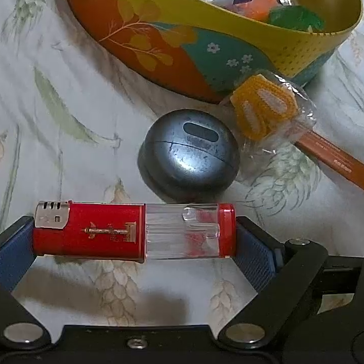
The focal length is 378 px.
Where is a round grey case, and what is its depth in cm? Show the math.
Position in the image: (189, 154)
Opposite edges: (138, 156), (240, 156)
Apparent size = 240 - 138 = 102 px
Physical size ≈ 6.8 cm
Distance from the camera = focal length * physical size / apparent size = 378 * 6.8 / 102 = 25.2 cm
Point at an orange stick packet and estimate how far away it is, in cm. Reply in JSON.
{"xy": [347, 161], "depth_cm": 27.6}
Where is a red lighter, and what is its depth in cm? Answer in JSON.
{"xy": [133, 230], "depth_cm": 12.9}
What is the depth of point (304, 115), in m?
0.238
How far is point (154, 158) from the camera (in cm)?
23.9
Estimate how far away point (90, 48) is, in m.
0.287
